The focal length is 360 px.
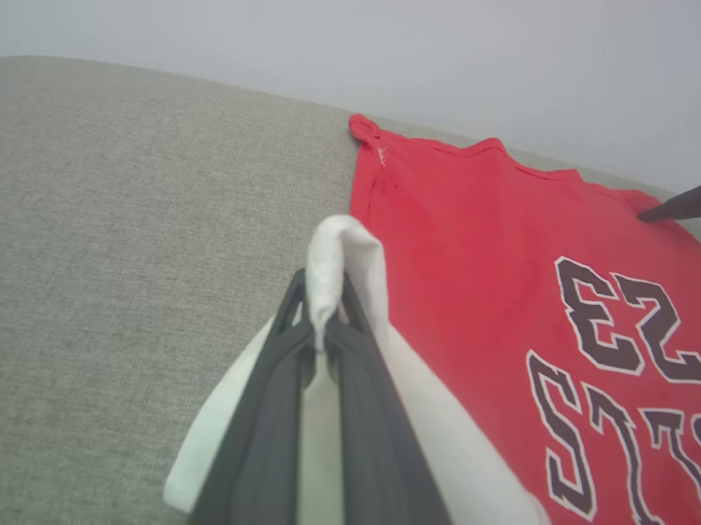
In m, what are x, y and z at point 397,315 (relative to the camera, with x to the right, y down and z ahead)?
(0.024, 0.027, 0.190)

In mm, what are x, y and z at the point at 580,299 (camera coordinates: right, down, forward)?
(151, 24, 239)

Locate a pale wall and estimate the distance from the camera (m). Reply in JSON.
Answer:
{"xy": [383, 51], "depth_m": 0.503}

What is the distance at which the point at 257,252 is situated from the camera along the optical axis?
201 millimetres

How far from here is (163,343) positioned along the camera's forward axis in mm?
155

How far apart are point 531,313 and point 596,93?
51.3cm

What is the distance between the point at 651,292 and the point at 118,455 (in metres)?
0.335

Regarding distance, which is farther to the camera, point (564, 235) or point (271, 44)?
point (271, 44)

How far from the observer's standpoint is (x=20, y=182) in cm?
19.9

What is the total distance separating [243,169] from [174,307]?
12.4 centimetres

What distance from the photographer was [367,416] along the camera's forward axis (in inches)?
2.45

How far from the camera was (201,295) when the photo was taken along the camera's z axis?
17.5 cm

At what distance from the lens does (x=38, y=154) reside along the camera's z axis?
220mm

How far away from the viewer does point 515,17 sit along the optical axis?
473mm

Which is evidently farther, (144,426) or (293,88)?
(293,88)

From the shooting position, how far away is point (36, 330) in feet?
0.478

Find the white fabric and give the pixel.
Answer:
(339, 254)

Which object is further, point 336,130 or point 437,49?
point 437,49

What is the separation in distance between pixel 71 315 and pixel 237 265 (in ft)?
0.254
